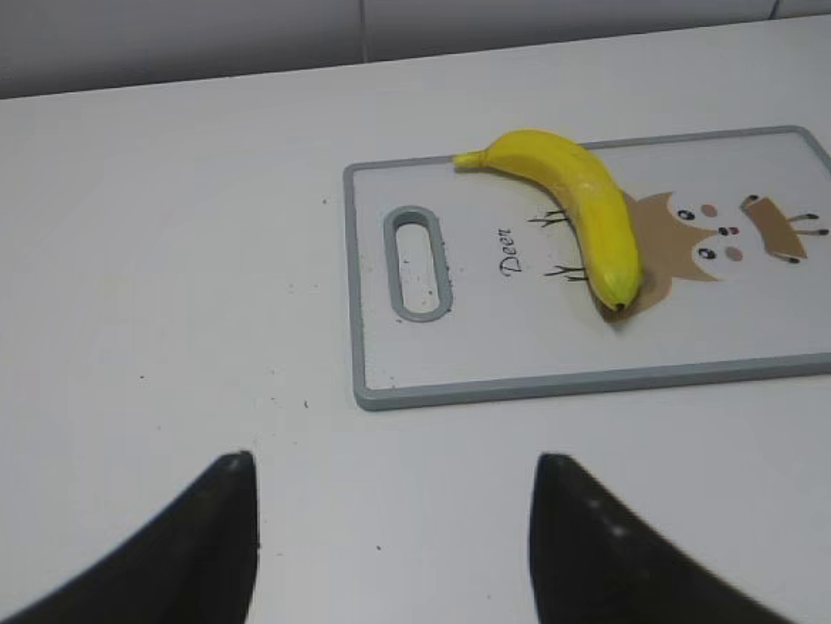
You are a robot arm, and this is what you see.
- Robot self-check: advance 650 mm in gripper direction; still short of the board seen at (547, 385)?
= No.
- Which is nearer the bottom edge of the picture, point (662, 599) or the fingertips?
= Point (662, 599).
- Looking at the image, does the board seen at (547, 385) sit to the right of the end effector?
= Yes.
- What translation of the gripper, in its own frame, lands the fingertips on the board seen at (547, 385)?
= 93 mm to the right / 106 mm down / 266 mm forward.
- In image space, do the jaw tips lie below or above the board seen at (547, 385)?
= Below.
